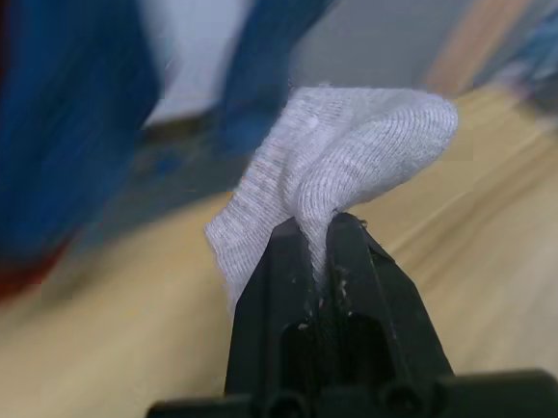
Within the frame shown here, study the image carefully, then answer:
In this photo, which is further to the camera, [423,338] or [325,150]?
[325,150]

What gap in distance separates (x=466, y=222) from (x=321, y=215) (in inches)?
10.45

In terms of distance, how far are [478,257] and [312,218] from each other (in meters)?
0.251

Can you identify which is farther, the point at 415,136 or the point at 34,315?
the point at 34,315

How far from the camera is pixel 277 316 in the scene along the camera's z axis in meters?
0.064

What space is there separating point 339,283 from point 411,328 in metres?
0.014

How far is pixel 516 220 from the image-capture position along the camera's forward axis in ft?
1.068

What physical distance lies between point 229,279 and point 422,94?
3.06 inches

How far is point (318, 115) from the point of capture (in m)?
0.116

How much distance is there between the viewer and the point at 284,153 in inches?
4.54

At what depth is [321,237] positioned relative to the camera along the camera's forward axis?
0.084 m

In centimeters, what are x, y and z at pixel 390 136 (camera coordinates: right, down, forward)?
(2.8, -1.8, 9.3)

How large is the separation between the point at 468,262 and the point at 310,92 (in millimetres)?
217

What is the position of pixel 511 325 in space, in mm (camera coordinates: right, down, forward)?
(159, 80, 255)

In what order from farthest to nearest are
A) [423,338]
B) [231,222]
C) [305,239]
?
[231,222] → [305,239] → [423,338]

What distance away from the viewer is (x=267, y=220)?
0.377 feet

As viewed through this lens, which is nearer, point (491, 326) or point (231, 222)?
point (231, 222)

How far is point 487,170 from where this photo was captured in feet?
1.173

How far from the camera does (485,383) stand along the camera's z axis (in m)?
0.049

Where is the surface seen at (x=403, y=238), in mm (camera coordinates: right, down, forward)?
(91, 22, 276)

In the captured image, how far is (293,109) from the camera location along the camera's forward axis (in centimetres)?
12.3

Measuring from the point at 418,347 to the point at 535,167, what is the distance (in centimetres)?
40.8

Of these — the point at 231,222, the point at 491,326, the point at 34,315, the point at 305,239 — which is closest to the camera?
the point at 305,239
